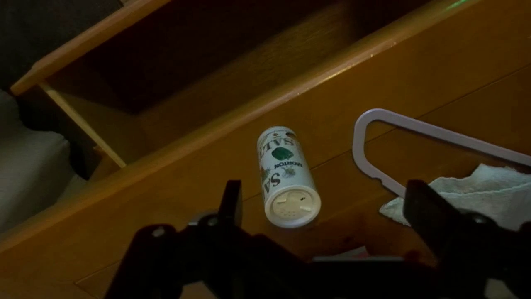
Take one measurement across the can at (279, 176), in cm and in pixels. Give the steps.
Actual size ≈ 3.7 cm
Endpoints: (260, 180), (310, 172)
Size in the image = √((310 − 260)² + (180 − 172)²) = 51 px
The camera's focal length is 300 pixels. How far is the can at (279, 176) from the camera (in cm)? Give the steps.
Distance from the camera = focal length × actual size / size in the image = 300 × 3.7 / 51 = 21.8 cm
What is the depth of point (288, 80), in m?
0.283
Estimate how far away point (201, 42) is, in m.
0.486
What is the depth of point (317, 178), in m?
0.320
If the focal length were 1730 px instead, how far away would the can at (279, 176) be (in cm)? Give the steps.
Distance from the camera = focal length × actual size / size in the image = 1730 × 3.7 / 51 = 125.5 cm
